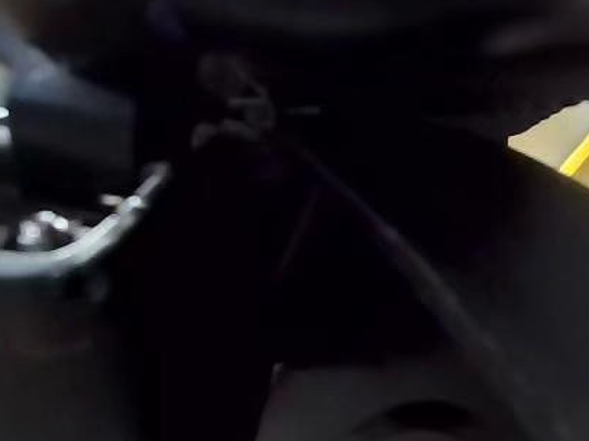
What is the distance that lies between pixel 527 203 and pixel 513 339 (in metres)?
0.020

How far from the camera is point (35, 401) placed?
0.054 meters

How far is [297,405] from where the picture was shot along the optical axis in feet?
0.222

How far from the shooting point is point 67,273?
0.046 meters

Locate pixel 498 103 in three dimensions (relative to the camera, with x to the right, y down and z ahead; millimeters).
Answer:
(29, -16, 60)

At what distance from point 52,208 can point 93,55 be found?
0.019 m

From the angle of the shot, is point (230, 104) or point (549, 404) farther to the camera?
point (230, 104)

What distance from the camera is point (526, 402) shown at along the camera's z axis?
40 millimetres

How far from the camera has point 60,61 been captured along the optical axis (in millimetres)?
57

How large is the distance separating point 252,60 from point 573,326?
0.047m

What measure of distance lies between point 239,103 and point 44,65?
0.074 ft

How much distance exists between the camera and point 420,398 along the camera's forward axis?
0.052m

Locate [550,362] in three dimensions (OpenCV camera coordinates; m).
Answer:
(0.026, 0.014, 0.041)

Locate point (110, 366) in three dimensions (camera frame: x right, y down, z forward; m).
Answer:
(-0.020, 0.017, 0.051)

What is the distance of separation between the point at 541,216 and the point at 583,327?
0.050ft

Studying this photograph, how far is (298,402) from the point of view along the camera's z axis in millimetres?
68

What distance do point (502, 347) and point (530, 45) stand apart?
3.5 centimetres

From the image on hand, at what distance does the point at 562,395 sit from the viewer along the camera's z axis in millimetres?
39

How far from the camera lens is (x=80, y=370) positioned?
0.166ft
